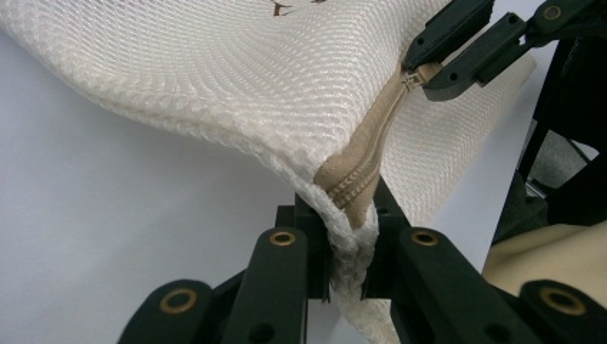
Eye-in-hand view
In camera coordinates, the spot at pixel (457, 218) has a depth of 15.3 cm.
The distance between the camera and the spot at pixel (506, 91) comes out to 21.5 cm.
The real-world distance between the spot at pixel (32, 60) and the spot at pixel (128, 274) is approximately 10.1 cm.
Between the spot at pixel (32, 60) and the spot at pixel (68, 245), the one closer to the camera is the spot at pixel (68, 245).
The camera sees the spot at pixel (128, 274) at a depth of 10.1 cm.
